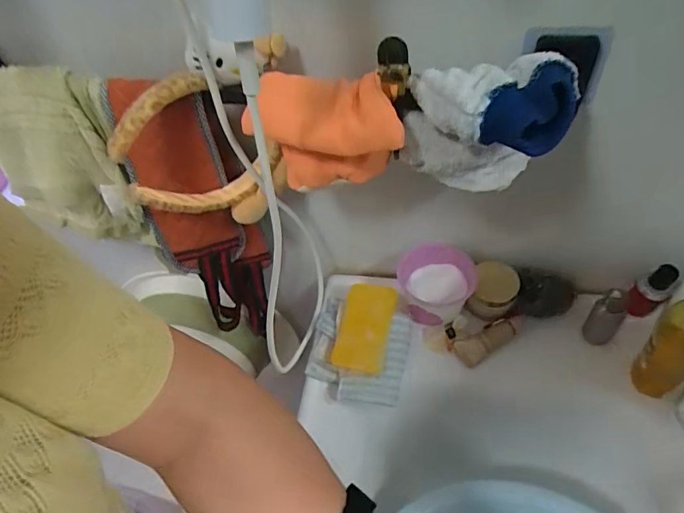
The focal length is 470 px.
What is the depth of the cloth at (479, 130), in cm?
36.5
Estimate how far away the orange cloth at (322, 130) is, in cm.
40.2
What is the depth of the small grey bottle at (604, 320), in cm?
51.8
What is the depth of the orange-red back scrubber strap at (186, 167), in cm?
55.1
